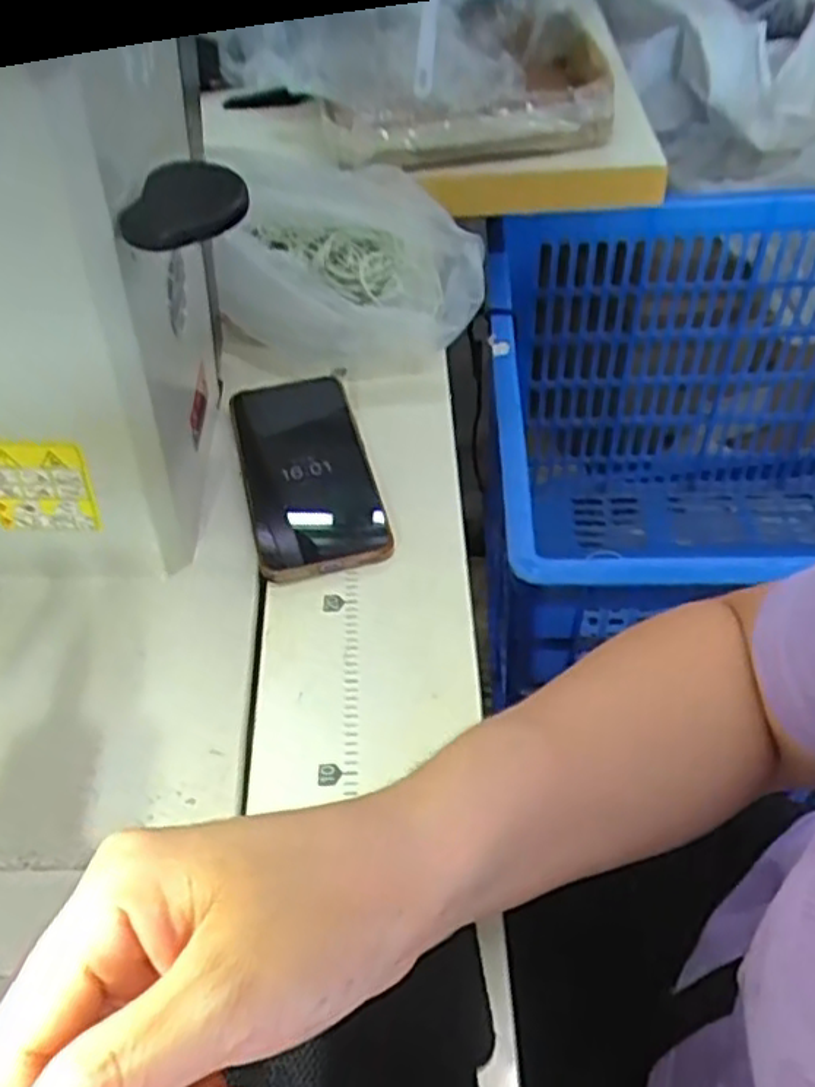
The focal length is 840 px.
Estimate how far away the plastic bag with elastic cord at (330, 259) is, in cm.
57.2
